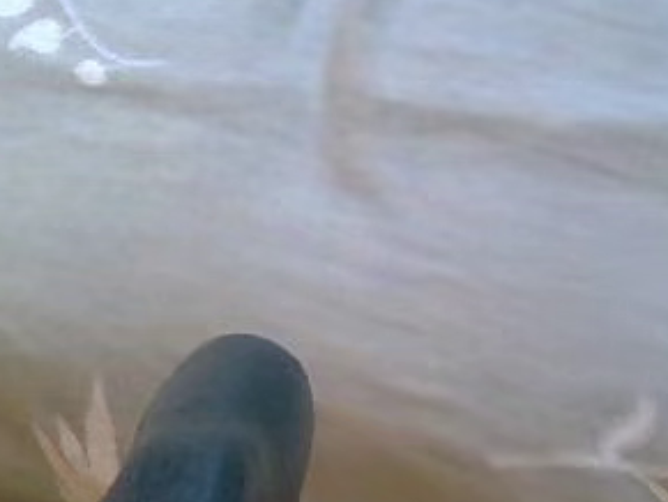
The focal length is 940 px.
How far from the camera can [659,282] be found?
0.274m

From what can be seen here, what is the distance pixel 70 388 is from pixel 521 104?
0.168 m

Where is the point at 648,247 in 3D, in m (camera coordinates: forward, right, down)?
(0.278, 0.096, -0.001)

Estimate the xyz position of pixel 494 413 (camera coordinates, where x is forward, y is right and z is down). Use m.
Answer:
(0.273, 0.047, 0.049)

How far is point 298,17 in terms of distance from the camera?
31.6cm

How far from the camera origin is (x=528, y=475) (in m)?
0.269

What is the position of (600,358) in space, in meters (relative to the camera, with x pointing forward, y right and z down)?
(0.270, 0.079, 0.032)

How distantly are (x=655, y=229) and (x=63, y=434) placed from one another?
19.8 cm

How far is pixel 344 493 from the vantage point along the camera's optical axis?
0.287m

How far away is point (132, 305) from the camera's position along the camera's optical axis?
0.297 m

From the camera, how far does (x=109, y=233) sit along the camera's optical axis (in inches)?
11.89

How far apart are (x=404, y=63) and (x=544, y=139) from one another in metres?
0.052

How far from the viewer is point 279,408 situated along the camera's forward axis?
88mm

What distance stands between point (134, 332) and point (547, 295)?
128 millimetres

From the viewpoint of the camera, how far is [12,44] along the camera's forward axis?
0.324 metres

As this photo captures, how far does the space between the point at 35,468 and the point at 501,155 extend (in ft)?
0.595

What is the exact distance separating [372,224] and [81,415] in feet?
0.361

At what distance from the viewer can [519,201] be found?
0.288 m
